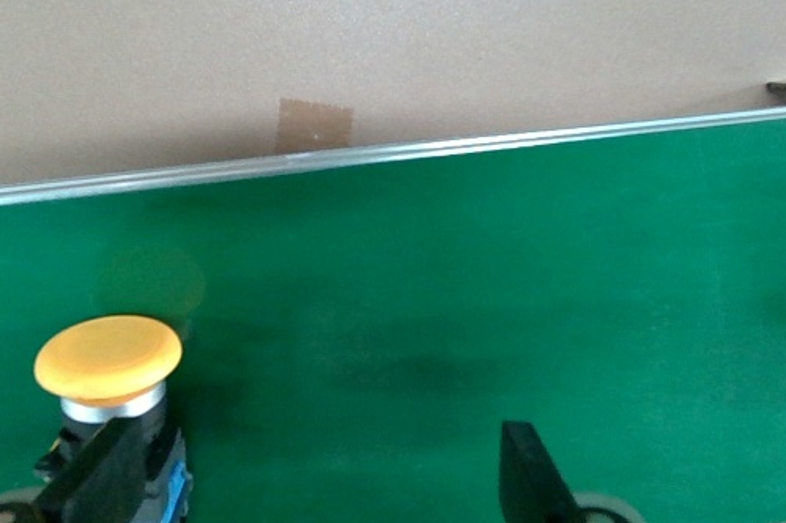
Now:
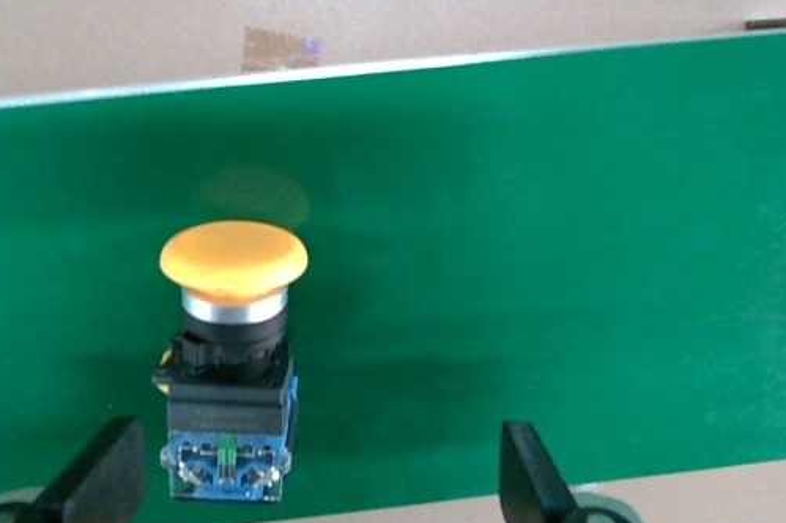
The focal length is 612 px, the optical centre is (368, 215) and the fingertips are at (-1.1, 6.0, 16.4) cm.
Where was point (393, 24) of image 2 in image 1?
[422, 92]
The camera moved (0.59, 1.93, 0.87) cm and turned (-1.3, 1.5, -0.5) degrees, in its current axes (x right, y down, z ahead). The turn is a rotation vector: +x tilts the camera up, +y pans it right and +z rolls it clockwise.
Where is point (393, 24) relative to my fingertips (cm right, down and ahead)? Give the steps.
Same point in image 1: (422, 92)
Lens distortion: small
With the camera's turn undone = (422, 92) rotated by (1.3, -1.5, 0.5) degrees = (407, 78)
Parallax in y = 78 − 24 = 54 px
Pixels from centre = 78 − 215 = -137 px
Depth = (focal length × move down − pixels from centre × move ahead) / parallax = (612 × 1.93 − (-137) × 0.87) / 54 = (1181.16 − (-119.19)) / 54 = 1300.35 / 54 = 24.1 cm
Right of the camera = (x − centre x) × depth / focal length = (393 − 368) × 24.1 / 612 = 1.0 cm
Down from the camera = (y − centre y) × depth / focal length = (24 − 215) × 24.1 / 612 = -7.5 cm
From the fingertips = (right, down, depth) − fingertips = (1.0, -7.5, 24.1) − (-1.1, 6.0, 16.4) = (2.1, -13.5, 7.7) cm
Is that point where the fingertips would close? no
